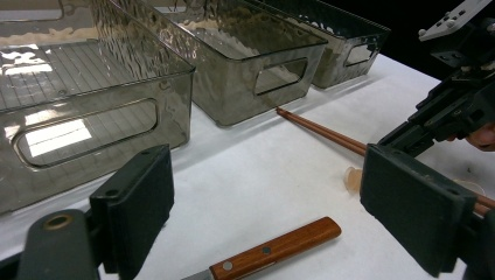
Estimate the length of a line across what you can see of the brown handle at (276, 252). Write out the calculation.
Actual span: about 1.3 cm
Opposite edges: (272, 241), (280, 260)
Apparent span = sqrt((280 - 272)^2 + (260 - 241)^2) = 21 px
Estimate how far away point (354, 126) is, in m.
0.313
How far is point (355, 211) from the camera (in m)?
0.214
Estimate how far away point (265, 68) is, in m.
0.247
